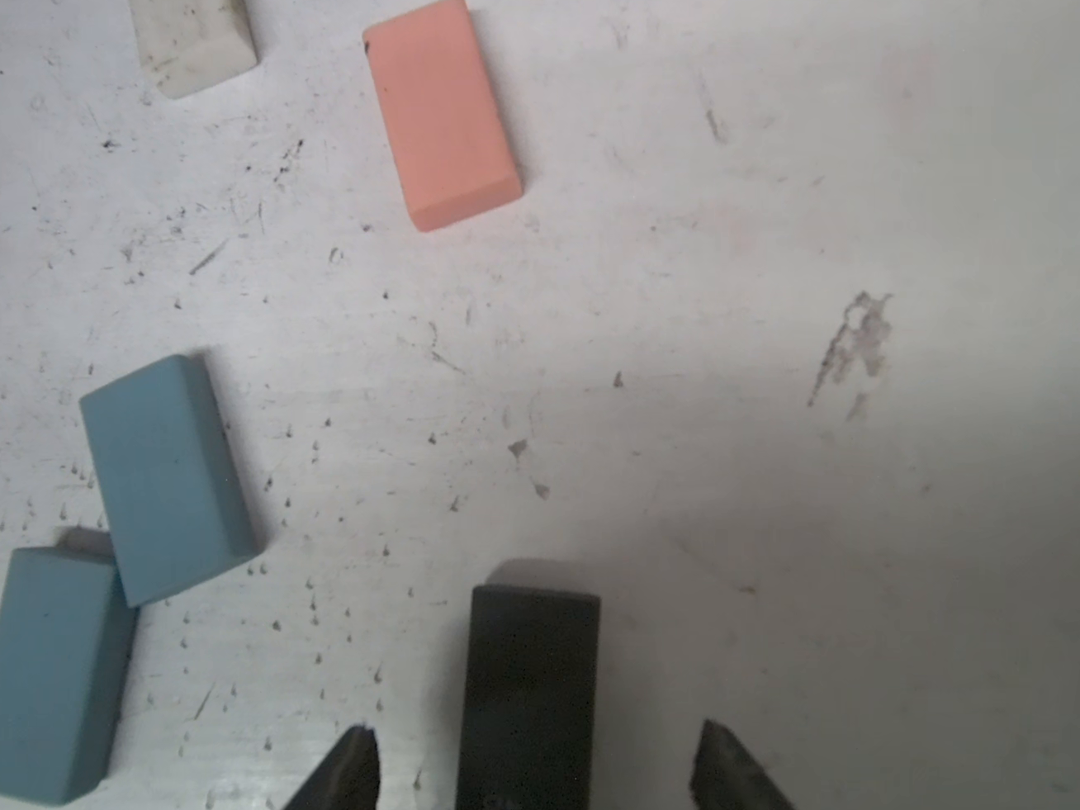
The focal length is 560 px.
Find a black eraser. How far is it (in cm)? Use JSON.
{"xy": [528, 677], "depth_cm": 10.5}
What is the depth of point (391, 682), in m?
0.116
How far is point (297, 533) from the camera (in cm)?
12.3
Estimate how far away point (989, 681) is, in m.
0.105
